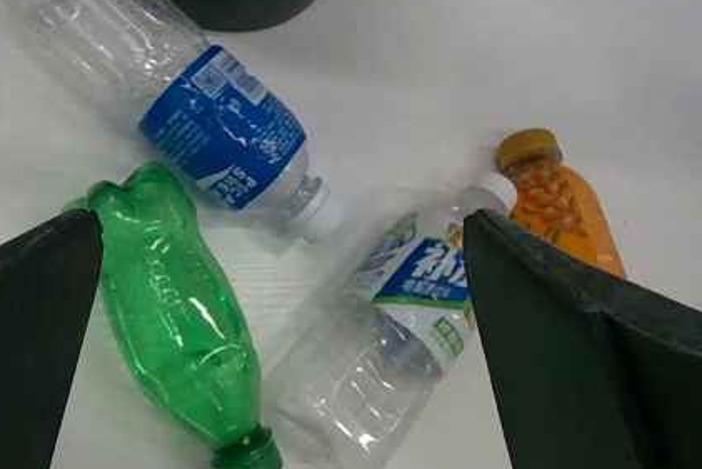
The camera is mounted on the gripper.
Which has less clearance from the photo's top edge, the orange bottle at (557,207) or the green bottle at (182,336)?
The orange bottle

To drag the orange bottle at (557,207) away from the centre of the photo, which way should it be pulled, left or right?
Right

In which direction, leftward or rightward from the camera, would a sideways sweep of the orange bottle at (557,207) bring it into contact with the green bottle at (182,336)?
Leftward

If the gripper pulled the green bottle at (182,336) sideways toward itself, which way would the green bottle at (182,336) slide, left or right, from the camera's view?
Right

